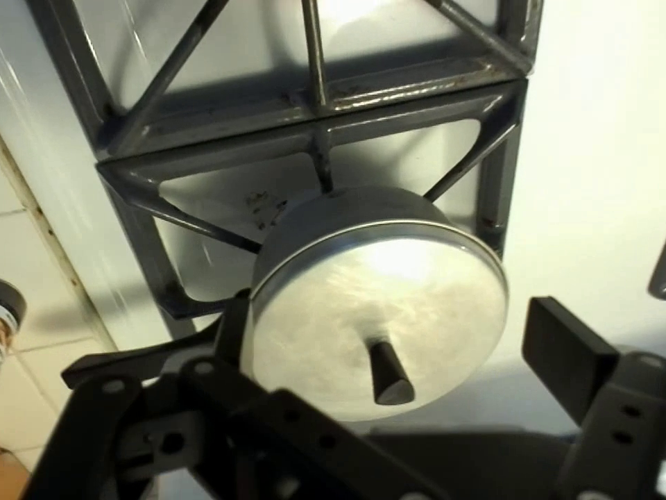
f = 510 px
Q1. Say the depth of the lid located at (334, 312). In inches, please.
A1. The camera is 10.8in from the lid located at (334, 312).

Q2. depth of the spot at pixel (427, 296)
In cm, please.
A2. 27.7cm.

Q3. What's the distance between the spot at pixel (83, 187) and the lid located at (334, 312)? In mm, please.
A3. Best guess: 169mm.

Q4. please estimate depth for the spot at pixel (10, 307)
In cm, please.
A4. Somewhere near 31.3cm.

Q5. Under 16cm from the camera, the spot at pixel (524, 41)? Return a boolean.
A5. False

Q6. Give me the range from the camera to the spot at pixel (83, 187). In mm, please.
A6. Close to 299mm.

